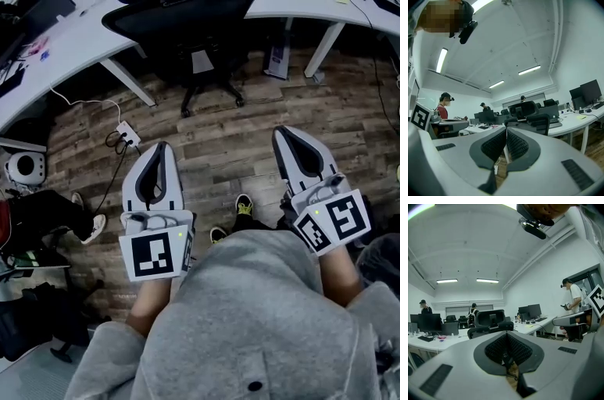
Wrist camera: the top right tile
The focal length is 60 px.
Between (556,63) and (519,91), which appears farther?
(519,91)

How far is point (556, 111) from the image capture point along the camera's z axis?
91.3 cm

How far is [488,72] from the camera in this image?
3.312 metres

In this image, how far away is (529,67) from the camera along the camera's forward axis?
323.9 cm

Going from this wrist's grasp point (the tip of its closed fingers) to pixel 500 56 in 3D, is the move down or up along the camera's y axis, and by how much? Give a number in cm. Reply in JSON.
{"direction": "up", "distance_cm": 200.1}

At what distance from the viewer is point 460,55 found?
5.908 feet

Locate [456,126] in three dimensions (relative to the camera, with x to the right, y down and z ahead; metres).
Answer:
(-0.151, 0.085, 0.132)

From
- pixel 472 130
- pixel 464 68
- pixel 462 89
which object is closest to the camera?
pixel 472 130

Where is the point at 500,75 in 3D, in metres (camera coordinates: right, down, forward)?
(-0.352, -1.500, 3.786)

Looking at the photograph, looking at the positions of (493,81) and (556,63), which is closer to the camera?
(556,63)

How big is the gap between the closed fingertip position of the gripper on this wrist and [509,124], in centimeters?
60.5

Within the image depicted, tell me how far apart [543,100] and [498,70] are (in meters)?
3.658

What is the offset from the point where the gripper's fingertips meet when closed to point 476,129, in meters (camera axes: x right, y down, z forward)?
(-0.798, 0.804, 1.252)

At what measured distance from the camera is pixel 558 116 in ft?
2.882

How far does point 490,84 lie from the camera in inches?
176.14

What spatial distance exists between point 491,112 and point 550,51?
3.899m

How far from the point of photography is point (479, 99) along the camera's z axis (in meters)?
4.257

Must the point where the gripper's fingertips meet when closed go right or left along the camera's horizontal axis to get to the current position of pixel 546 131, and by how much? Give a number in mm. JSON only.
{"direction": "right", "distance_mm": 428}

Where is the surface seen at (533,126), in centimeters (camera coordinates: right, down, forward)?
(28.3, 29.6, 52.3)

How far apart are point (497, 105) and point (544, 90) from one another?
4.022m

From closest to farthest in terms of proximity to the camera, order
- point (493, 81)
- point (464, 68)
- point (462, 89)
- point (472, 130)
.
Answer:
point (472, 130) < point (464, 68) < point (462, 89) < point (493, 81)

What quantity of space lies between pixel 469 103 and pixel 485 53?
10.188ft

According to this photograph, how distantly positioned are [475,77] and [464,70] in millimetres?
873

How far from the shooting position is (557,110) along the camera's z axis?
2.964 ft

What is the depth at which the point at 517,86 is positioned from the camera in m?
4.283

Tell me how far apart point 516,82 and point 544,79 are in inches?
82.06
